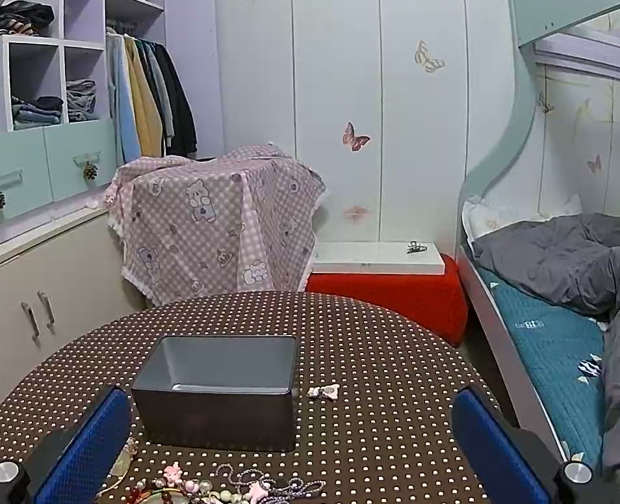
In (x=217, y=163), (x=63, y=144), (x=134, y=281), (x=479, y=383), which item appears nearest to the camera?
(x=479, y=383)

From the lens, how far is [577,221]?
1.378m

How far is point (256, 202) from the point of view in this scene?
1.190m

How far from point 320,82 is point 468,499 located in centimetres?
172.4

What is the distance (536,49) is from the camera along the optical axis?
144.0 cm

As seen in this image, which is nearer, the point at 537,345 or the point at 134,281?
the point at 537,345

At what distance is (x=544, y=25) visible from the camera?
1.140m

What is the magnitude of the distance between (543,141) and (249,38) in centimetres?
142.9

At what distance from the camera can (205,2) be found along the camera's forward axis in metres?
1.544

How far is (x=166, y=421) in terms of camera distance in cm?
31.2

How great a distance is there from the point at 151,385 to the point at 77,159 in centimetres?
105.8

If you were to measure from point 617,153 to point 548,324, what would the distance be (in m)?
1.213

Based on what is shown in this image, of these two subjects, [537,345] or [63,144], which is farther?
[63,144]

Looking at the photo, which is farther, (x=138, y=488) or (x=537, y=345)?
(x=537, y=345)

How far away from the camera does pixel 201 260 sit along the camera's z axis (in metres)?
1.225

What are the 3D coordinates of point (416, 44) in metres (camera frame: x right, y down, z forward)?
(0.476, -0.921, 1.573)

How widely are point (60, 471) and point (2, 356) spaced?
95.2cm

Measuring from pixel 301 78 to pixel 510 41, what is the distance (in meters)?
0.986

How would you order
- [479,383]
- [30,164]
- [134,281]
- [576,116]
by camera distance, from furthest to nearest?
[576,116] → [134,281] → [30,164] → [479,383]

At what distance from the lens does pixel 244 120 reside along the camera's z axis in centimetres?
178.5

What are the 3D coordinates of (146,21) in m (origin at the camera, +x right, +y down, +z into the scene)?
(-0.757, -1.117, 1.577)

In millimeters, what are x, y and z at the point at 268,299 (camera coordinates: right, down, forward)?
(-65, 73, 617)

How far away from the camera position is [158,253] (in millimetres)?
1254
